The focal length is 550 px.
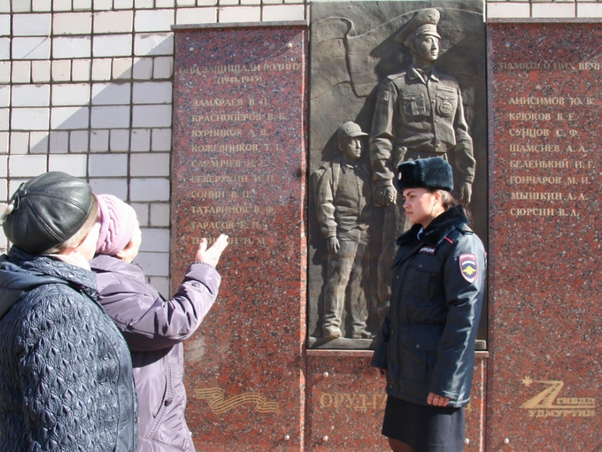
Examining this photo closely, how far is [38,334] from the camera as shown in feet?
4.15

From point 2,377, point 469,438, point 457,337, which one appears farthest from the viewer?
point 469,438

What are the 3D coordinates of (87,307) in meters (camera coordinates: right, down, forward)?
(-0.53, 0.20, 1.36)

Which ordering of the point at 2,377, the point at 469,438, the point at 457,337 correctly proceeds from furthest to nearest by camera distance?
the point at 469,438, the point at 457,337, the point at 2,377

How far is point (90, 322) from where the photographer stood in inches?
52.9

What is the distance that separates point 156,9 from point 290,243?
2.03m

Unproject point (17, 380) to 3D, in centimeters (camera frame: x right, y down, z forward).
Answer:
(-66, 36, 129)

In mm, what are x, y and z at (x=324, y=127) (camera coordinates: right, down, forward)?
(165, -684, 3825)

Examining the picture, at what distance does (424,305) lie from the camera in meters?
2.34

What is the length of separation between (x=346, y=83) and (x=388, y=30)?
477 mm

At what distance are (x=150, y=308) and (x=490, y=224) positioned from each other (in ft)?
8.41

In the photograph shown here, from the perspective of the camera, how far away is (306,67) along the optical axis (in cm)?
388

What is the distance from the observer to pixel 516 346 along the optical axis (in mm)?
3599

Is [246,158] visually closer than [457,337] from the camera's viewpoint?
No

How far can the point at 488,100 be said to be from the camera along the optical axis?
374 centimetres

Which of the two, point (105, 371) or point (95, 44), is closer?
point (105, 371)

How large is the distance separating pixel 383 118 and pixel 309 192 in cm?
72

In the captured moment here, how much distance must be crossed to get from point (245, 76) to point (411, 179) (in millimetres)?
1846

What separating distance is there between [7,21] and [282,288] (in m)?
2.95

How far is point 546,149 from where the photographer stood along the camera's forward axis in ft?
12.0

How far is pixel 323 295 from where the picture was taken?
12.4 ft

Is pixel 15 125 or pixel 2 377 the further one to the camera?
pixel 15 125

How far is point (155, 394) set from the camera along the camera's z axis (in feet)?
6.19
